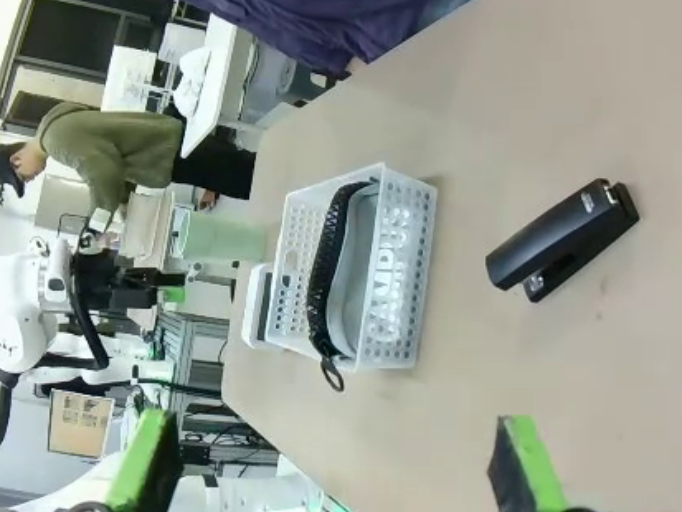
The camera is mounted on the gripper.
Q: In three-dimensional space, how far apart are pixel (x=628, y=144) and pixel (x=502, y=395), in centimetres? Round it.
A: Approximately 25 cm
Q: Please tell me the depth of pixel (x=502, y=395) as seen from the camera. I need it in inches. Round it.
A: Approximately 21 in
